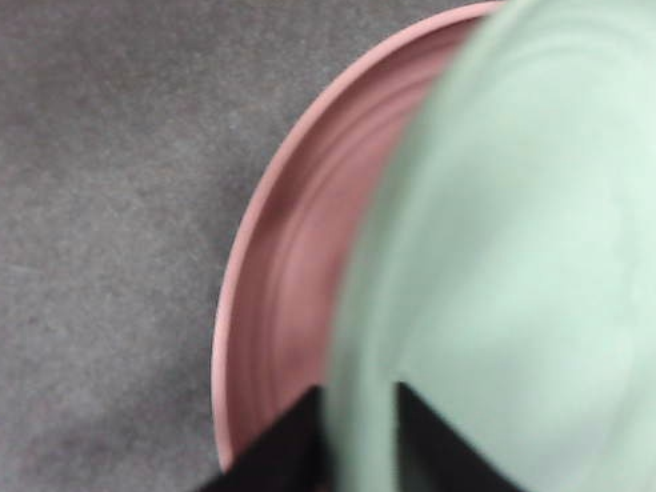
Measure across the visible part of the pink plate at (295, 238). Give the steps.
Real size ≈ 13.7 cm
Edges: (216, 441), (409, 27)
Size in the image = √((409 − 216)² + (441 − 27)²) = 457 px
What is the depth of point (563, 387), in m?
0.152
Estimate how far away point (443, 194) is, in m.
0.114
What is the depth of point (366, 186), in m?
0.164
